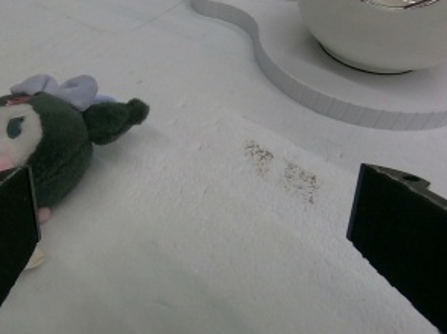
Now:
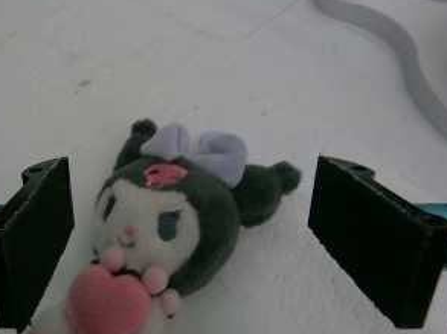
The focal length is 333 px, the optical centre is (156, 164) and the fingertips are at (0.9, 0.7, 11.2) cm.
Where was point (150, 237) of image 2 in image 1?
[1, 137]
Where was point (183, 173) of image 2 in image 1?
[37, 97]
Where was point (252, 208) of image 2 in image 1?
[99, 125]
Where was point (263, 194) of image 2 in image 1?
[109, 116]
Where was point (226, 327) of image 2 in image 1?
[87, 231]
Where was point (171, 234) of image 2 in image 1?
[17, 132]
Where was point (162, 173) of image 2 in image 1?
[21, 99]
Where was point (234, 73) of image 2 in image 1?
[118, 56]
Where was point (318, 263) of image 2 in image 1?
[170, 180]
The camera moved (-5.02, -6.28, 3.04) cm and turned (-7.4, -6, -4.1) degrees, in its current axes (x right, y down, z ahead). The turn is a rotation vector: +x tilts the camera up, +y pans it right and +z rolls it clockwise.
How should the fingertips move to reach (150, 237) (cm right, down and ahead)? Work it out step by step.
Same point in image 1: (1, 137)
Lens distortion: small
Corrected for the turn = (1, 137) rotated by (7.4, 6, 4.1) degrees = (43, 85)
Shift in y = 85 − 237 = -152 px
Pixels from centre = 85 − 164 = -79 px
Depth = (focal length × move down − pixels from centre × move ahead) / shift = (333 × (-6.28) − (-79) × 3.04) / (-152) = (-2091.24 − (-240.16)) / (-152) = -1851.08 / (-152) = 12.2 cm
Right of the camera = (x − centre x) × depth / focal length = (150 − 156) × 12.2 / 333 = -0.2 cm
Down from the camera = (y − centre y) × depth / focal length = (237 − 164) × 12.2 / 333 = 2.7 cm
From the fingertips = (right, down, depth) − fingertips = (-0.2, 2.7, 12.2) − (0.9, 0.7, 11.2) = (-1.1, 2.0, 1.0) cm
Between the fingers? no
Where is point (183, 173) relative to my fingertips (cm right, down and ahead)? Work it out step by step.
Same point in image 1: (37, 97)
Lens distortion: small
Corrected for the turn = (37, 97) rotated by (7.4, 6, 4.1) degrees = (78, 46)
Shift in y = 46 − 173 = -127 px
Pixels from centre = 46 − 164 = -118 px
Depth = (focal length × move down − pixels from centre × move ahead) / shift = (333 × (-6.28) − (-118) × 3.04) / (-127) = (-2091.24 − (-358.72)) / (-127) = -1732.52 / (-127) = 13.6 cm
Right of the camera = (x − centre x) × depth / focal length = (183 − 156) × 13.6 / 333 = 1.1 cm
Down from the camera = (y − centre y) × depth / focal length = (173 − 164) × 13.6 / 333 = 0.4 cm
From the fingertips = (right, down, depth) − fingertips = (1.1, 0.4, 13.6) − (0.9, 0.7, 11.2) = (0.2, -0.3, 2.4) cm
Between the fingers? no
